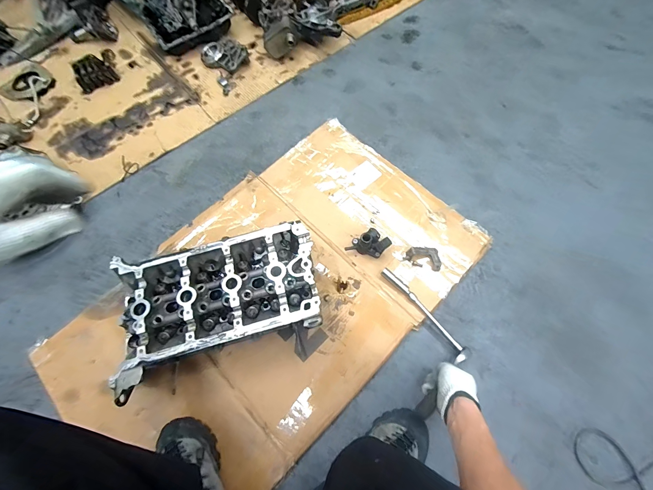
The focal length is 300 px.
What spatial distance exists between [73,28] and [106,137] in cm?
48.1

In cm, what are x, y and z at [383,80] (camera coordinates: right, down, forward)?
(18.8, -54.1, 97.6)

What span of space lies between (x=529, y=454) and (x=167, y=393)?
0.75 metres

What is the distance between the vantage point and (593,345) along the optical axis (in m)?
0.66

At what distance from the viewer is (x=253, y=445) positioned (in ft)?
1.92

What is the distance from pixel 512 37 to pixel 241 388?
1.38 metres

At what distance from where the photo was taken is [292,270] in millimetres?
593

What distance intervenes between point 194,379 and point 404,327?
0.47 m

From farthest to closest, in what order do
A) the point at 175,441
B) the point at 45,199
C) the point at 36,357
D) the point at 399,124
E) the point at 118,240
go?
the point at 399,124
the point at 118,240
the point at 36,357
the point at 175,441
the point at 45,199

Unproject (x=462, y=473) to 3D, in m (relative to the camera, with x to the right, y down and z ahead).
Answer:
(0.183, 0.306, 0.397)

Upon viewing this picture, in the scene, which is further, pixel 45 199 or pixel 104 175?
pixel 104 175

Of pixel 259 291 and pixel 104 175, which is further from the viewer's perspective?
pixel 104 175

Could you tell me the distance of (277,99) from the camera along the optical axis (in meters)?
0.98

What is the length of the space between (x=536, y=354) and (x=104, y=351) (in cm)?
96.3

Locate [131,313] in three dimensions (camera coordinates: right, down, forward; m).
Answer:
(-0.363, 0.128, 0.552)

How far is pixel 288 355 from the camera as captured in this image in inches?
25.71

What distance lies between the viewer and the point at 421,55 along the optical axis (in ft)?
3.33

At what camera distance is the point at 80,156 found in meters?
0.87

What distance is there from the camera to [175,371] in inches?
24.82

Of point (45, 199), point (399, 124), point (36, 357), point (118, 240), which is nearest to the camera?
point (45, 199)

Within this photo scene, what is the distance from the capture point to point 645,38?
3.330 feet

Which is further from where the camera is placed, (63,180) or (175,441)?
(175,441)

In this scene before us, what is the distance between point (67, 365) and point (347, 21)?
1326mm
